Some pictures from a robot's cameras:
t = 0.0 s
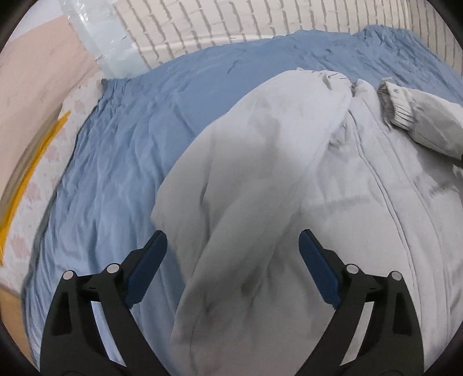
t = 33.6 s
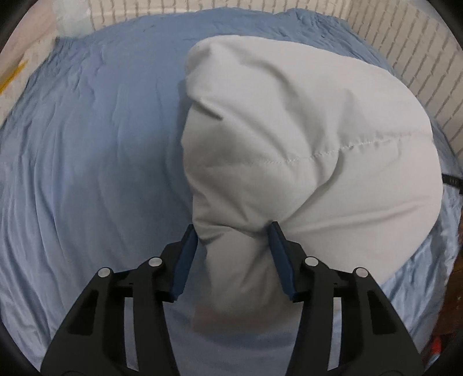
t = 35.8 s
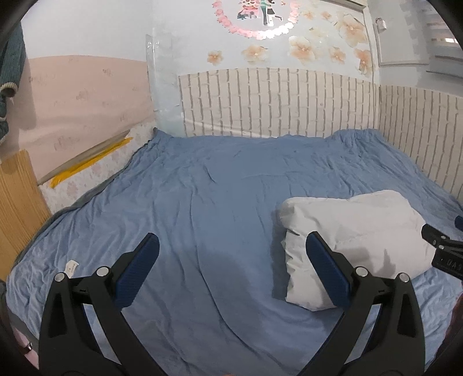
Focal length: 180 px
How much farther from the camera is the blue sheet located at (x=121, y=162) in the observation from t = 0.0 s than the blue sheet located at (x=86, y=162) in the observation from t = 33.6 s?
16.6 cm

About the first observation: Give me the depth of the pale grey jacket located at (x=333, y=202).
16.3 cm

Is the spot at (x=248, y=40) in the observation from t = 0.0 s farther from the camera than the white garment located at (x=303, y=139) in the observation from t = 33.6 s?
Yes

